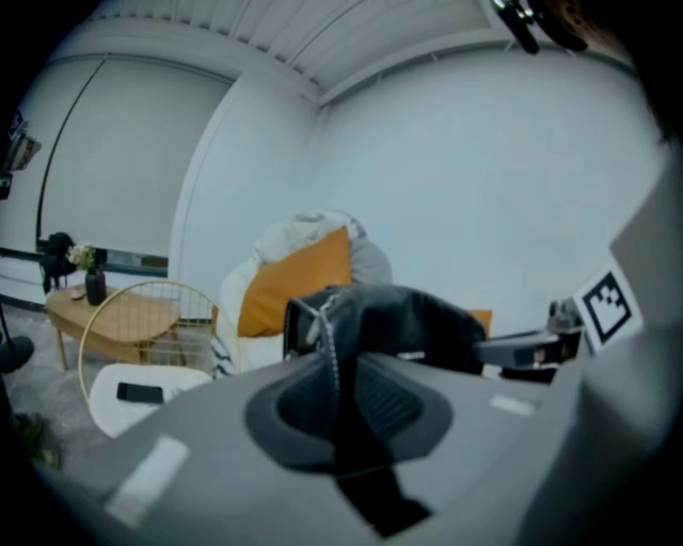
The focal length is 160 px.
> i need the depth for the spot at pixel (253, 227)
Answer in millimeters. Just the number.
1324
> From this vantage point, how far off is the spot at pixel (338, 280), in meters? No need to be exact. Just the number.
0.44
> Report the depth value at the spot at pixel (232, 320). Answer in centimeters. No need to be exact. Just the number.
60
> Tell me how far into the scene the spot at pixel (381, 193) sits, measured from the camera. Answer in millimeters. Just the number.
821
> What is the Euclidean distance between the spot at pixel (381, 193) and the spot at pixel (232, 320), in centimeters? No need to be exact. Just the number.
97
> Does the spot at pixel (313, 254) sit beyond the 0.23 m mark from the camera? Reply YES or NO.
YES
